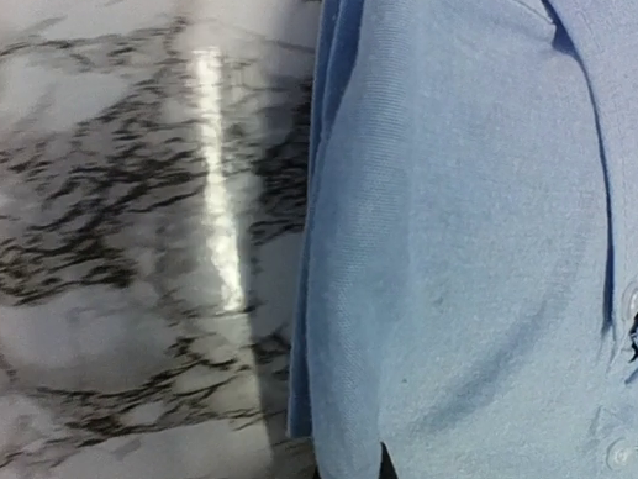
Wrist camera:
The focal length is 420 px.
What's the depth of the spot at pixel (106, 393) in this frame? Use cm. roughly 7.5 cm
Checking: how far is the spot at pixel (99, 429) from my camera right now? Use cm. roughly 7.5 cm
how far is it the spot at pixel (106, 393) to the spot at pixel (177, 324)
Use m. roughly 0.022 m
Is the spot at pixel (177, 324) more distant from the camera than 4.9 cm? yes
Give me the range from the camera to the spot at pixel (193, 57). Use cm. roughly 7.5 cm
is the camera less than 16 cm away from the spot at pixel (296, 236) yes
